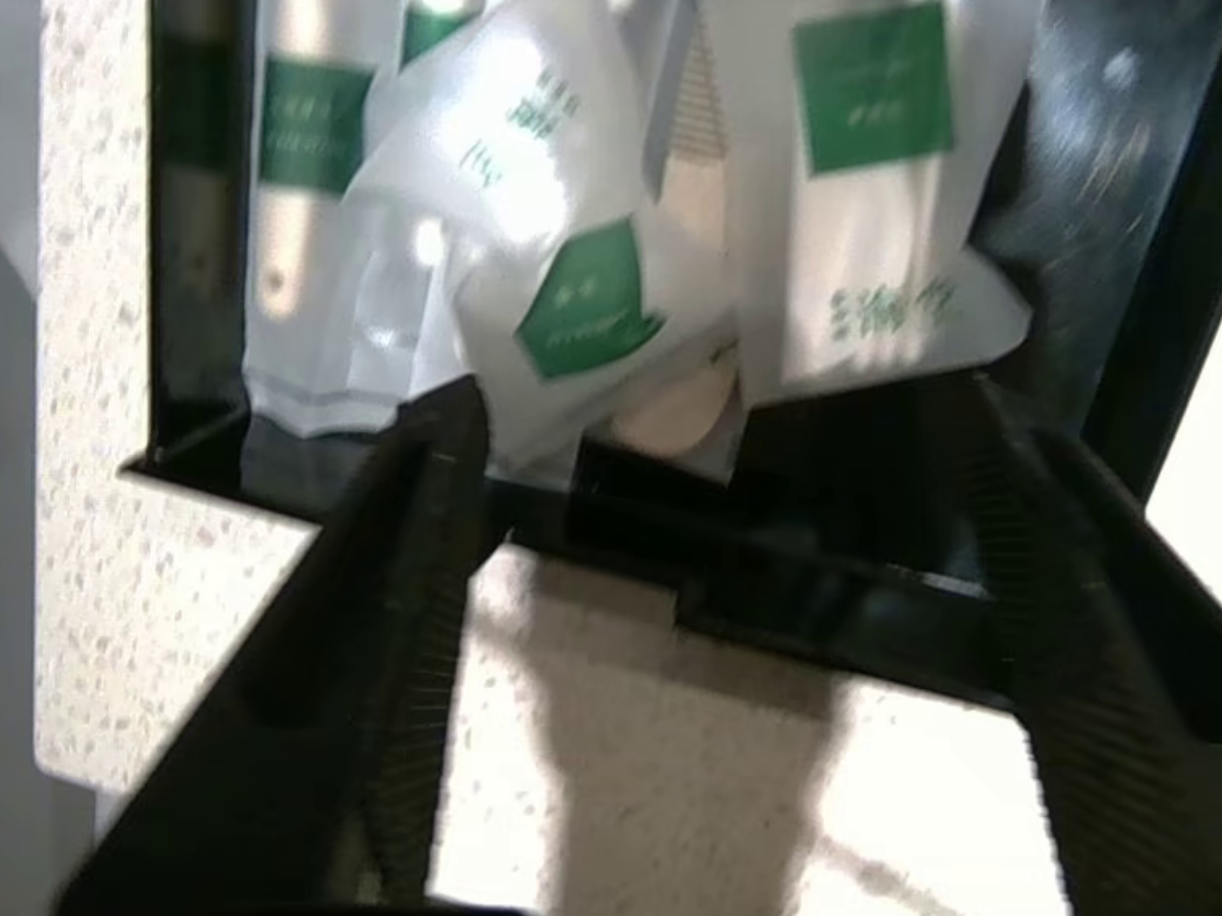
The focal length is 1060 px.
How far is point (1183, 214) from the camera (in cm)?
20.2
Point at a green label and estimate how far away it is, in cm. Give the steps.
Pixel: (873, 55)
Opposite edges: (863, 13), (888, 161)
Span in pixels = √((888 − 863)² + (161 − 13)²) = 150 px
Real span ≈ 2.8 cm
Depth = focal length × real span / span in pixels = 1060 × 2.8 / 150 = 19.8 cm
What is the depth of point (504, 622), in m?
0.28
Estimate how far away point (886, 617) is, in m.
0.23
